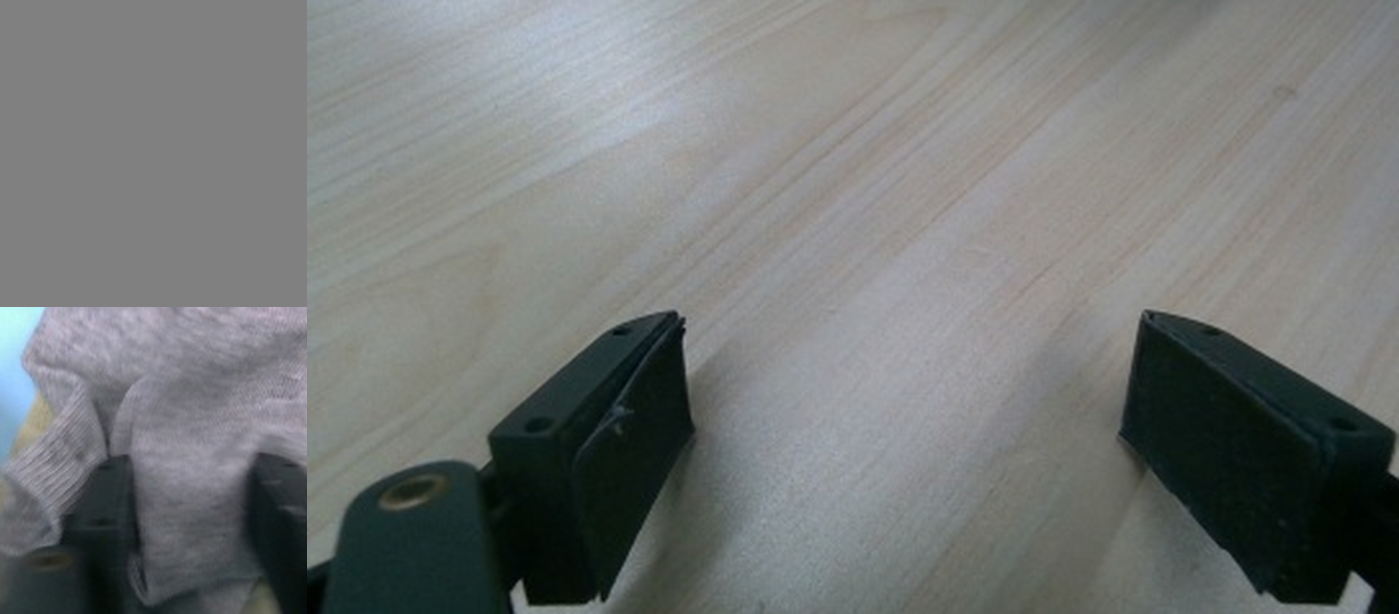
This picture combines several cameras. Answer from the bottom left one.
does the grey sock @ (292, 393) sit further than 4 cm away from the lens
yes
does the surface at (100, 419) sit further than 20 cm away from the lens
no
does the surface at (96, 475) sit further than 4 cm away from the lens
yes
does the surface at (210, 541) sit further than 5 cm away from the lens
yes
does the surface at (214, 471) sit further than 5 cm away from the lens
yes
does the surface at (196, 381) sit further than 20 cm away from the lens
no
